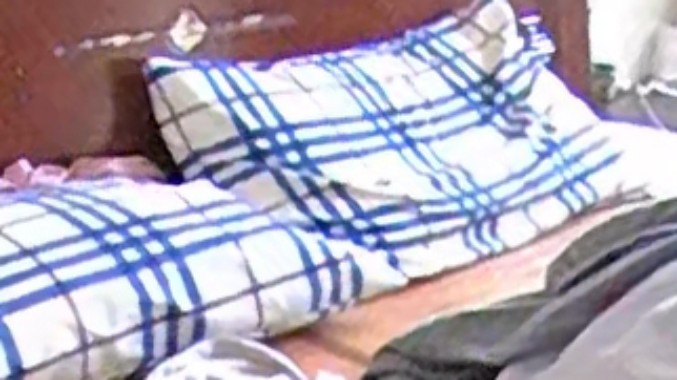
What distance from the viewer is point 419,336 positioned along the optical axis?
2.761 ft

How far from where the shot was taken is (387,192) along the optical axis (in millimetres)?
1420

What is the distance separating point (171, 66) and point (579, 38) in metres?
0.896

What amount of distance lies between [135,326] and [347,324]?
0.248 m

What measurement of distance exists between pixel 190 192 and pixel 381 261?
0.227 meters

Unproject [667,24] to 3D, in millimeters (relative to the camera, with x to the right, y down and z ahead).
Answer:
(626, -317, 2376)

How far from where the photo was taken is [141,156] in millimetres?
1445

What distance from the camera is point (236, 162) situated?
1.394m

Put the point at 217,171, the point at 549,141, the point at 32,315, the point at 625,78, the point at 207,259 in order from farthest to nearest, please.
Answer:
1. the point at 625,78
2. the point at 549,141
3. the point at 217,171
4. the point at 207,259
5. the point at 32,315

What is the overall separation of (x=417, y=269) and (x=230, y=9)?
460mm

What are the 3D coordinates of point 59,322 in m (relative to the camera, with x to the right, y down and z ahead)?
(-0.238, 0.113, 1.024)

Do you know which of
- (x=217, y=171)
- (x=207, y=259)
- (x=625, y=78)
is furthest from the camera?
(x=625, y=78)

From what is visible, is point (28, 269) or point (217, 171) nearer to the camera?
point (28, 269)

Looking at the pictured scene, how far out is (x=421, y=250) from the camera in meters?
1.410

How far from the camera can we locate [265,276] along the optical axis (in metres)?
1.173

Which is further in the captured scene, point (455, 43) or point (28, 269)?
point (455, 43)

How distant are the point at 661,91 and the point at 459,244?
0.975 meters

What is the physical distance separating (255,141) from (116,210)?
0.296 m

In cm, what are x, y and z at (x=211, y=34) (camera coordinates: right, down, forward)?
(-16.2, -19.8, 154.4)

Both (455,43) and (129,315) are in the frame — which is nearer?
(129,315)

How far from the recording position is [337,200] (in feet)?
4.542

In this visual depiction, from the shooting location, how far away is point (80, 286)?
104.9 centimetres

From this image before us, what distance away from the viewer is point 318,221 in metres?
1.362
